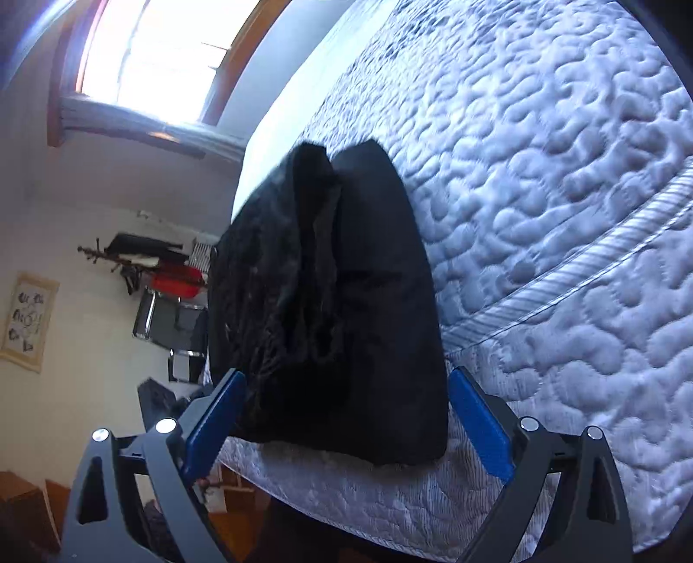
Q1. From where this photo was taken, how far away is the surface at 165,105? A rough figure will do.
A1. approximately 1440 mm

Q2. Find the distance between the pants seen at 377,281 and the camera. A rough figure will do.
A2. approximately 150 mm

Q3. Checking: how far is the surface at 267,202 from my camera right now? A rough figure will do.
A3. approximately 171 mm

Q4. How far away from the viewer does the chair seen at 173,321 sit? A rough figure will do.
A4. approximately 1816 mm

Q5. Does the camera see the surface at 372,89 at a greater distance than the surface at 442,455?
A5. yes

Q6. Camera distance of the surface at 342,441? A rough figure will do.
A6. approximately 152 mm

